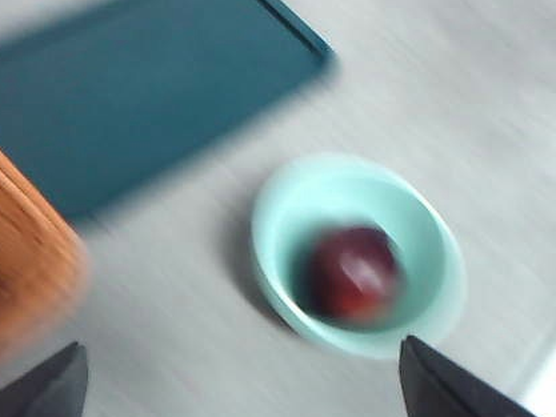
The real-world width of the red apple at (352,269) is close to 53 mm.
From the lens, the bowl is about 396 mm away.
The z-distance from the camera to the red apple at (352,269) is 340 mm.
